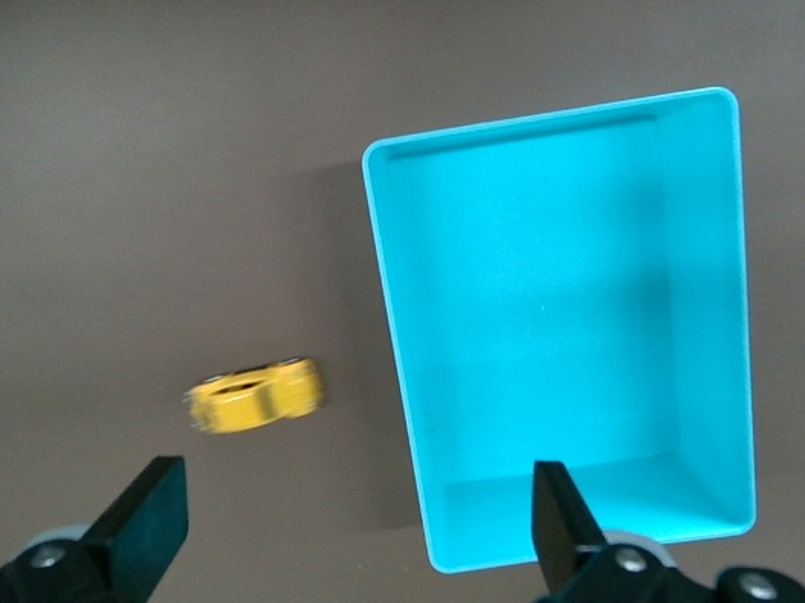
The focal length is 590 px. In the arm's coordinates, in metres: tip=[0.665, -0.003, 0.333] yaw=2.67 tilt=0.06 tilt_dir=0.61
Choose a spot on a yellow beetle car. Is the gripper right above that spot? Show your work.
Yellow beetle car: pixel (252, 397)
Where the gripper would land: (393, 289)
Error right in the image ≈ -0.113 m
Error up in the image ≈ -0.097 m
Image right, in the arm's axes = (cos(yaw), sin(yaw)) = (cos(2.67), sin(2.67)) = (-0.891, 0.454)
Image up, in the arm's axes = (-sin(yaw), cos(yaw)) = (-0.454, -0.891)
Move = error right × image right + error up × image up = -0.113 × (-0.891, 0.454) + (-0.097) × (-0.454, -0.891) = (0.145, 0.035) m
Target = tip + move = (0.665, -0.003) + (0.145, 0.035) = (0.810, 0.032) m
Distance to move = √(0.145² + 0.035²) = 0.149 m
Lined up (within 0.02 m)? 0.149 ≥ 0.02, so no
